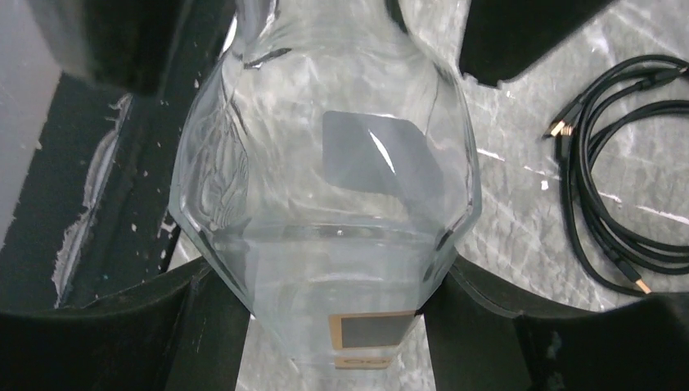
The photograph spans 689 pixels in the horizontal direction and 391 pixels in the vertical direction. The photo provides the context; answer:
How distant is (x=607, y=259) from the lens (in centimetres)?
27.2

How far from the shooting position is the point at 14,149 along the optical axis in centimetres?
26.7

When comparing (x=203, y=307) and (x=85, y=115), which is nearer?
(x=203, y=307)

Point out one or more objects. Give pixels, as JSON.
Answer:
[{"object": "black cable", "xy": [595, 204]}]

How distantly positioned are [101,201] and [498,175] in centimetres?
30.3

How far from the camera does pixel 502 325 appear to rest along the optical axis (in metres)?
0.062

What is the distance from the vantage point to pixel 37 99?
10.54 inches

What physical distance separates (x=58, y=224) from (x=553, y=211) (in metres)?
0.377

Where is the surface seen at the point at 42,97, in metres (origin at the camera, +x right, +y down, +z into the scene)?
(-0.226, -0.073, 0.268)

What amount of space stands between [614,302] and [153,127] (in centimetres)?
38.1

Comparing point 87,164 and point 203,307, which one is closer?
point 203,307

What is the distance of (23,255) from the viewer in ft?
0.871

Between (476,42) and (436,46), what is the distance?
0.689 feet

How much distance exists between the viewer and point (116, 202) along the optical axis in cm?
26.8

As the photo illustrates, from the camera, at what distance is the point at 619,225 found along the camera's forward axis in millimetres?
251

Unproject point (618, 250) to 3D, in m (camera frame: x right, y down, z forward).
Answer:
(0.207, 0.041, 0.262)

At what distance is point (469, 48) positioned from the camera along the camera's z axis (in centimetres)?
8.5
